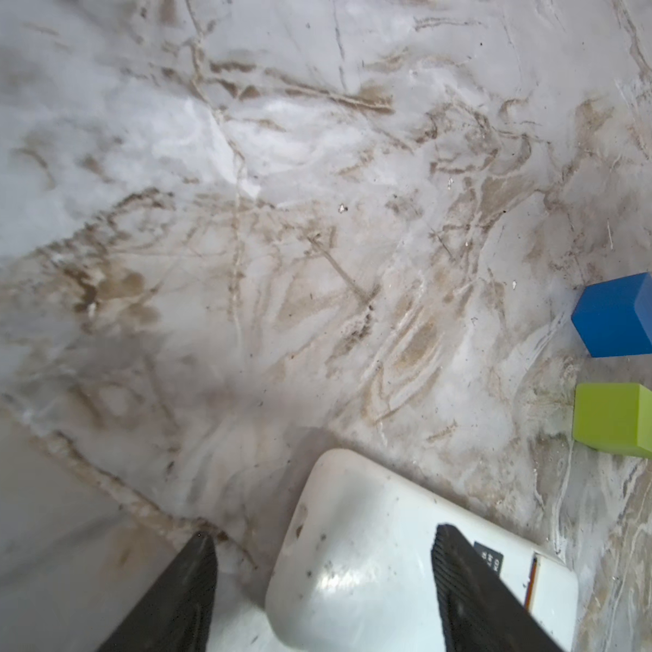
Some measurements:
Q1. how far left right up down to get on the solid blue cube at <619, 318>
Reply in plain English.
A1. To line the gripper up with the solid blue cube at <619, 318>, it should move 15.7 cm to the right and 1.2 cm up.

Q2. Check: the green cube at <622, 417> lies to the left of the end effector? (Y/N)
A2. N

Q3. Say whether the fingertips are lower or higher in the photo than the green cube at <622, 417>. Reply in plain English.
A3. The fingertips are lower in the photo.

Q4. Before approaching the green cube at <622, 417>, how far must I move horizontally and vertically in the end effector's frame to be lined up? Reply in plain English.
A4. To center the green cube at <622, 417> on the tool axis, the gripper moves 15.0 cm to the right and 2.5 cm down.

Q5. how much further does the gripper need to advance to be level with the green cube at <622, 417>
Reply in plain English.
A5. Along the gripper's pointing direction, the green cube at <622, 417> lies ahead of the fingertips by 8.4 cm.

